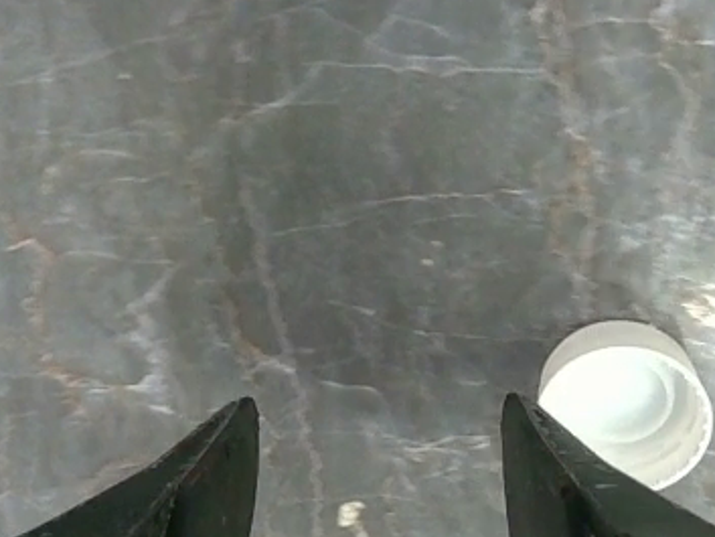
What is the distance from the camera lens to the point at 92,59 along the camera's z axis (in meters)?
0.154

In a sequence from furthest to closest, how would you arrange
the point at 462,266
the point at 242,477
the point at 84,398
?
the point at 84,398 → the point at 462,266 → the point at 242,477

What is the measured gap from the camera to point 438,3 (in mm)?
137

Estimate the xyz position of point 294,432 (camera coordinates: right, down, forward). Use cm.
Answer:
(-1.4, 3.6, 17.4)

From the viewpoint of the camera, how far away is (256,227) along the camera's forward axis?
0.159m

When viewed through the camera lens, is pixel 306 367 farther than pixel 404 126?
Yes

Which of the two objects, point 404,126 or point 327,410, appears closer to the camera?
point 404,126

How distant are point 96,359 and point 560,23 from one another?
0.393ft

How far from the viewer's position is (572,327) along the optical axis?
0.151m

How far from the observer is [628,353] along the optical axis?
0.144 meters

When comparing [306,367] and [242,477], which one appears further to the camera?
[306,367]

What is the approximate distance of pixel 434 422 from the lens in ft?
0.542

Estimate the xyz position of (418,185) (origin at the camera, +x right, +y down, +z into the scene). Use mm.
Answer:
(11, -15, 149)

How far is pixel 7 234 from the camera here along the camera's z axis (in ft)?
0.566

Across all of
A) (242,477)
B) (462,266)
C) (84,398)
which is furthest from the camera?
(84,398)

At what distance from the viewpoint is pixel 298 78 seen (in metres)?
0.146

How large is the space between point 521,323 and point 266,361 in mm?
54

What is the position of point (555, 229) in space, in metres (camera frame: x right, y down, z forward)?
(0.037, -0.007, 0.145)

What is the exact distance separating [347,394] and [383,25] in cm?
7.4

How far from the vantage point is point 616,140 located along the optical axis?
13.8 cm

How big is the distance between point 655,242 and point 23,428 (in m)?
0.149

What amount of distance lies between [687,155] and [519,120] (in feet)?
0.097

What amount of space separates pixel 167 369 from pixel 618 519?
4.53 inches
